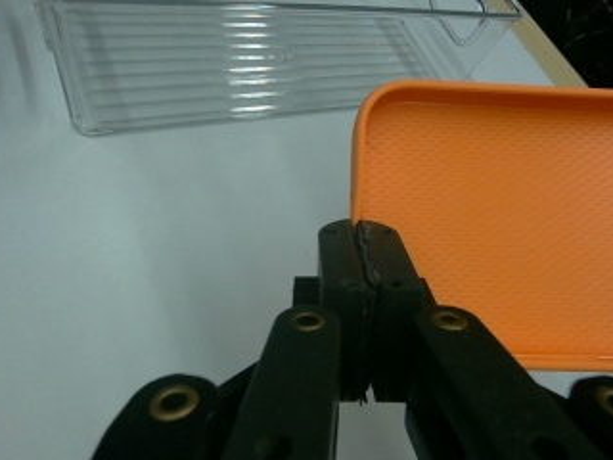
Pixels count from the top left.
Looking at this photo, what's the depth of the spot at (221, 144)? Roughly is fine. About 225 millimeters
Is the spot at (439, 161) or is the spot at (144, 206) the farther one from the camera? The spot at (144, 206)
Which is nearer in depth, the spot at (416, 43) or the spot at (468, 169)? The spot at (468, 169)
Give me the range from the camera to the spot at (29, 56). Roughly is fine. About 215 millimeters
